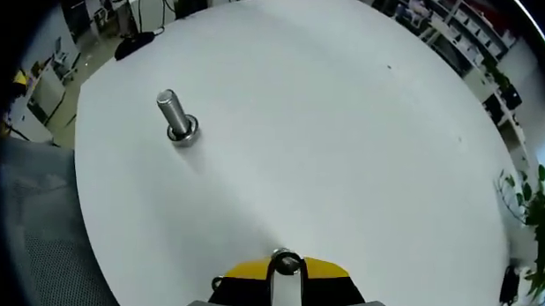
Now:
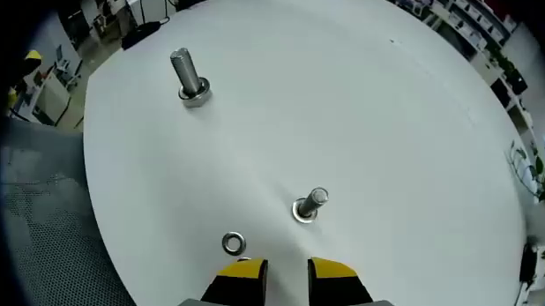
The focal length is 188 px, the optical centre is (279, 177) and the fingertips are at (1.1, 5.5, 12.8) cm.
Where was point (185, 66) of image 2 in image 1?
[173, 109]
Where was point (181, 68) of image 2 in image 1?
[168, 111]
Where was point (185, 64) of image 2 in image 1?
[173, 107]
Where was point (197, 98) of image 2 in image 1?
[186, 139]
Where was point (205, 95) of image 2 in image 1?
[193, 136]
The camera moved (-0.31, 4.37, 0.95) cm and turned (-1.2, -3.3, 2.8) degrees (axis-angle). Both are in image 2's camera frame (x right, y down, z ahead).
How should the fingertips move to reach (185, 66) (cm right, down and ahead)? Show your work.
In image 1: (173, 109)
Lens distortion: too large to triangulate
Depth by eye ≈ 13.6 cm
Right of the camera ≈ -8.8 cm
Down from the camera ≈ -10.4 cm
From the fingertips = (right, down, depth) - fingertips = (-8.8, -10.4, 13.6) - (1.1, 5.5, 12.8) = (-9.9, -15.9, 0.8) cm
Would the fingertips close on that exact spot? no
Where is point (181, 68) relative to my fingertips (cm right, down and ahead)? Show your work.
In image 1: (168, 111)
Lens distortion: too large to triangulate
Depth by eye ≈ 13.5 cm
Right of the camera ≈ -9.2 cm
Down from the camera ≈ -10.2 cm
From the fingertips = (right, down, depth) - fingertips = (-9.2, -10.2, 13.5) - (1.1, 5.5, 12.8) = (-10.3, -15.7, 0.7) cm
Would the fingertips close on that exact spot? no
